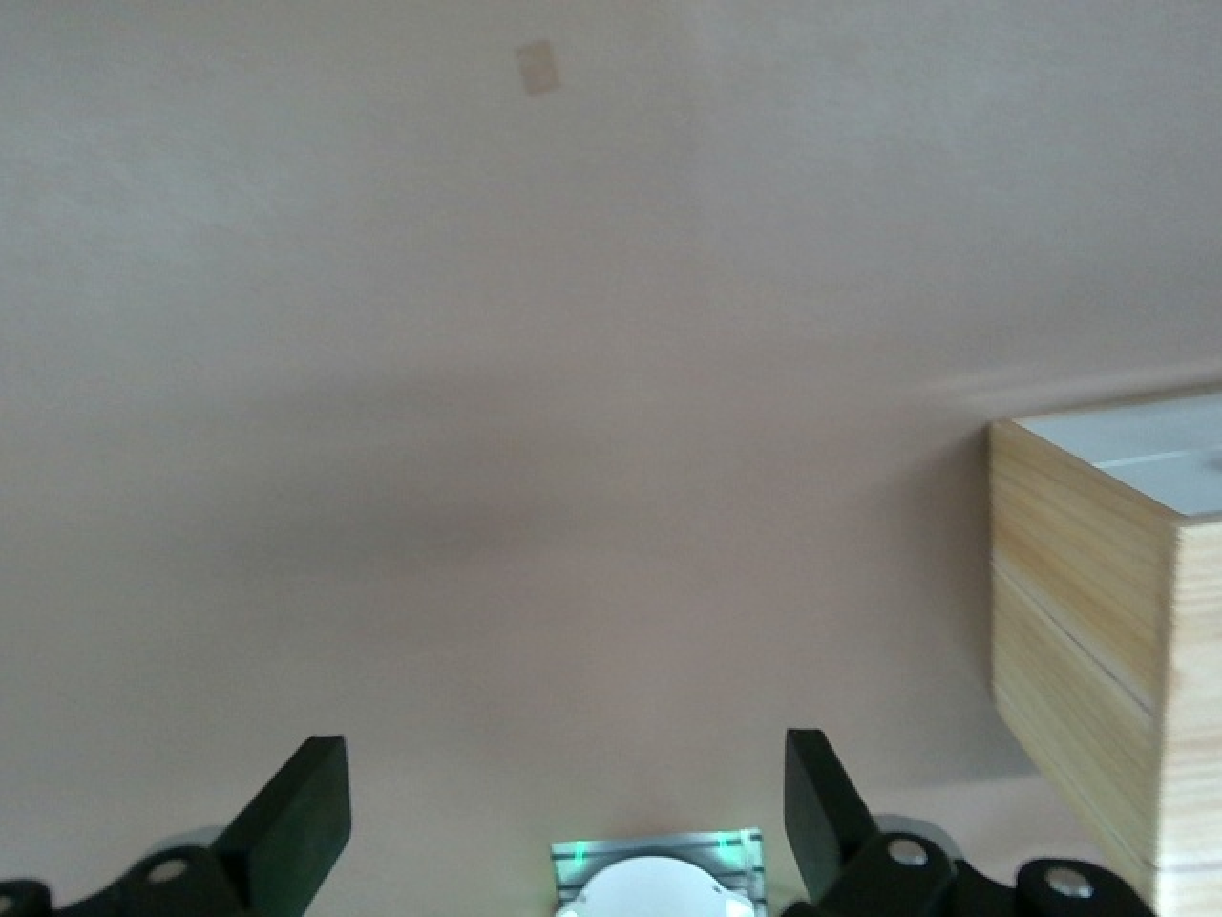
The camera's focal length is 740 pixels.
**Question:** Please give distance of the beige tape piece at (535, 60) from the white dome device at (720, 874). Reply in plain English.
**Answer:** In the real scene, the beige tape piece at (535, 60) and the white dome device at (720, 874) are separated by 27.3 inches, point to point.

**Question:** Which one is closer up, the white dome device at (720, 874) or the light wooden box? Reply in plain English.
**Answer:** Of the white dome device at (720, 874) and the light wooden box, the lower depth value goes to the light wooden box.

